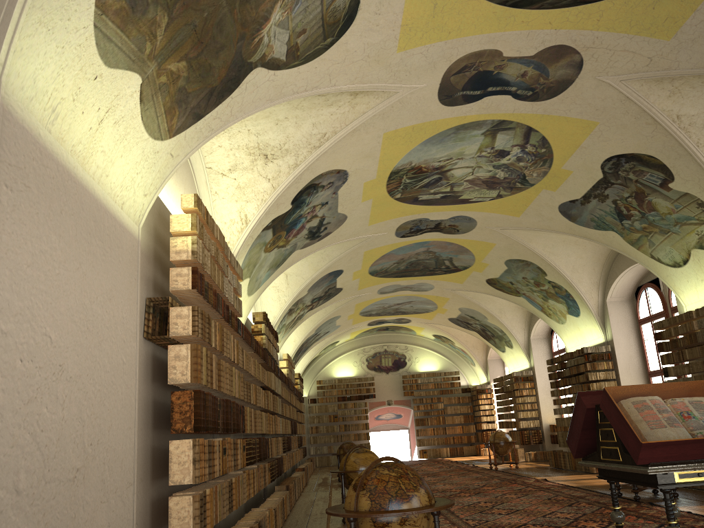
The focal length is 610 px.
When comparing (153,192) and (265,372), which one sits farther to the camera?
(265,372)

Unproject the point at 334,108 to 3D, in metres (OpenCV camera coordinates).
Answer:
(-0.30, -2.85, 10.33)

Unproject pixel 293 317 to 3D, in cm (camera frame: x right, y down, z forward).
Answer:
(-204, 144, 2142)

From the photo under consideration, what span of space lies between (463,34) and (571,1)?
158 centimetres

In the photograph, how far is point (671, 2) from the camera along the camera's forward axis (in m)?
8.66

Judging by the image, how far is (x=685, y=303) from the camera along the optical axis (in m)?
15.2

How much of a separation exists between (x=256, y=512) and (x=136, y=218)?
17.7 ft

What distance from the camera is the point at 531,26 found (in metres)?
9.29

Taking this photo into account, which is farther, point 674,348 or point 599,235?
point 599,235

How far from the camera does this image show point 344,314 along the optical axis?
92.2ft

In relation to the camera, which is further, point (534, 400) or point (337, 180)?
point (534, 400)

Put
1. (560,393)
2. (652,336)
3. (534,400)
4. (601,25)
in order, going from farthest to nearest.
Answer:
(534,400) > (560,393) > (652,336) > (601,25)

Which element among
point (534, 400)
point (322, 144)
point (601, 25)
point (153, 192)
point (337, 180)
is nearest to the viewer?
point (153, 192)

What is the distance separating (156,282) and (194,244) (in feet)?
2.92

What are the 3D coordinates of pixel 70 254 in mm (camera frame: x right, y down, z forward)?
(-2367, -181, 5125)

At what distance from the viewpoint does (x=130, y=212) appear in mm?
6766

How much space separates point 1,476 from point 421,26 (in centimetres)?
762

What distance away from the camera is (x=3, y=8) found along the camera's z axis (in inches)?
162

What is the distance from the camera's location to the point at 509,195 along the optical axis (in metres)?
15.7

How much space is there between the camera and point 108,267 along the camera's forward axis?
601 centimetres

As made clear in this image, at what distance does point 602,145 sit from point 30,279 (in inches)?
449

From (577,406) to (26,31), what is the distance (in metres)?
6.40

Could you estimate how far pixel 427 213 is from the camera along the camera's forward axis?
17.0m
